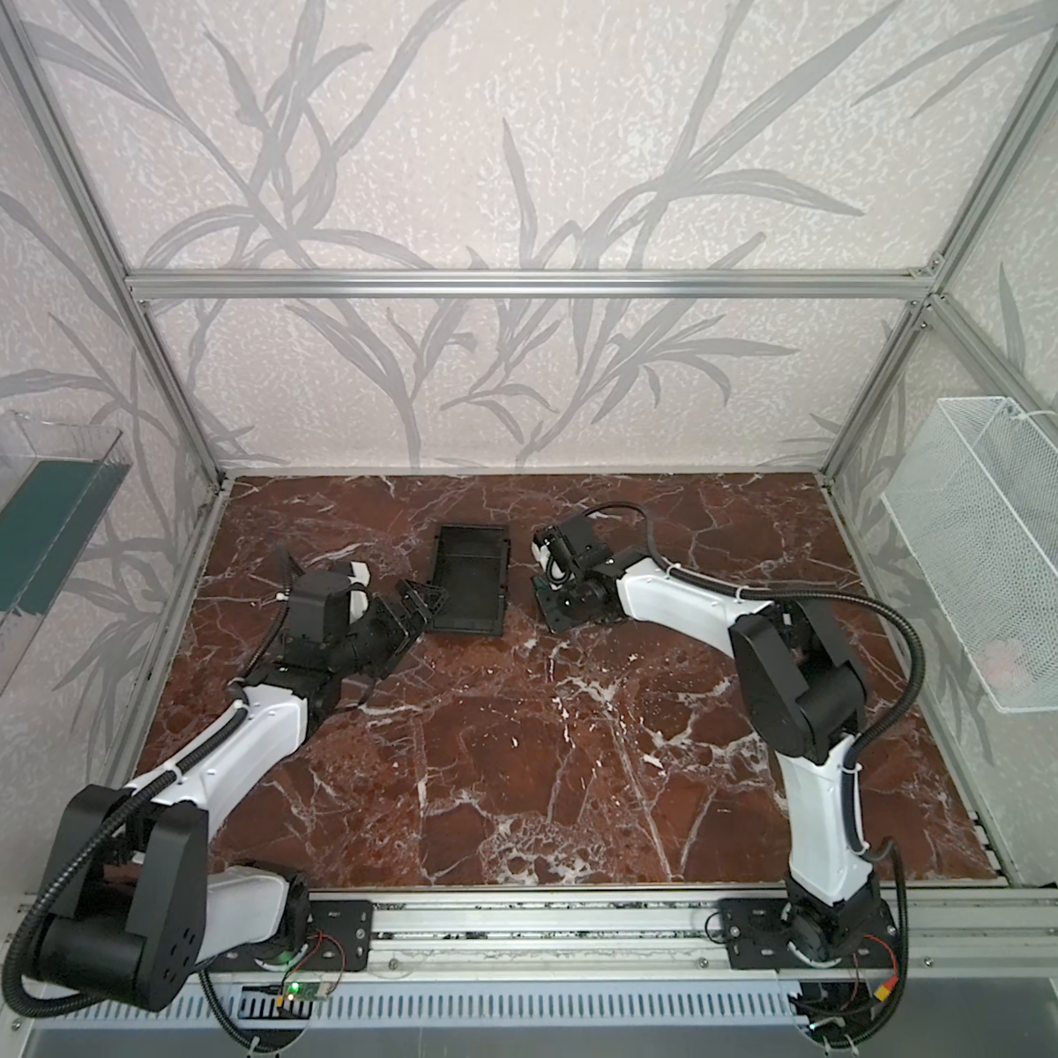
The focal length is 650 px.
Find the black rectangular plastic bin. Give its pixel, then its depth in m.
(441, 605), 0.817 m
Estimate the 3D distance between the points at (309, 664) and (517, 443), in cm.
67.2
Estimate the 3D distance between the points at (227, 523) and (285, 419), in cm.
21.5
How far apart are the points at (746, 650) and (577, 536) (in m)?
0.301
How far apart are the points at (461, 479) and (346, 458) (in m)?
0.230
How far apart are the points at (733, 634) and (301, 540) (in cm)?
80.1
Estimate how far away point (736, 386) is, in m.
1.147
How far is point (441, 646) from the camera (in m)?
1.002
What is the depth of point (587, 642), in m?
1.010
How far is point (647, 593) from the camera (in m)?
0.697
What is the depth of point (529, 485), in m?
1.219
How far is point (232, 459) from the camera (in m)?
1.249
